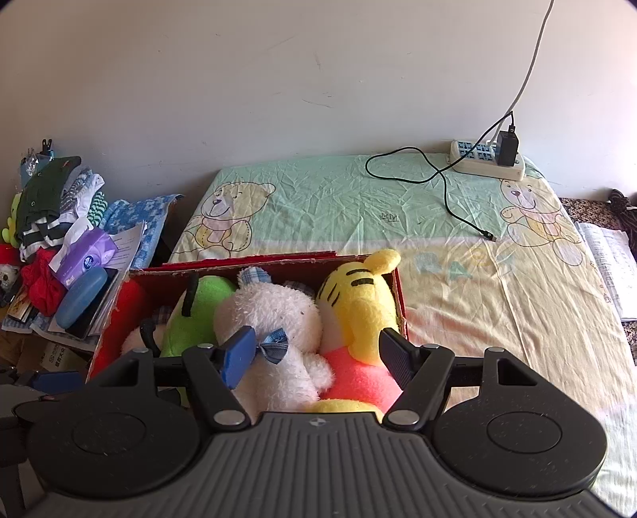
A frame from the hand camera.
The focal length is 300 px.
To grasp the blue bow near (275, 339), what opening width is needed in centimeters? Answer in a sentence. Answer: To grasp the blue bow near (275, 339), the gripper must open about 2.0 centimeters.
So how far away from us is the yellow tiger plush near (358, 303) in this picture in centimeters? Answer in a sentence. Answer: Along the camera's viewing axis, the yellow tiger plush near (358, 303) is 19.5 centimeters out.
Which would the camera see as farther away: the bear-print sheet near (438, 259) or the red cardboard box near (116, 319)? Answer in a sentence. Answer: Between the bear-print sheet near (438, 259) and the red cardboard box near (116, 319), the greater distance from the camera belongs to the bear-print sheet.
Of the power strip near (486, 159) and the blue bow near (275, 339), which has the smaller depth? Answer in a sentence. Answer: Of the power strip near (486, 159) and the blue bow near (275, 339), the lower depth value goes to the blue bow.
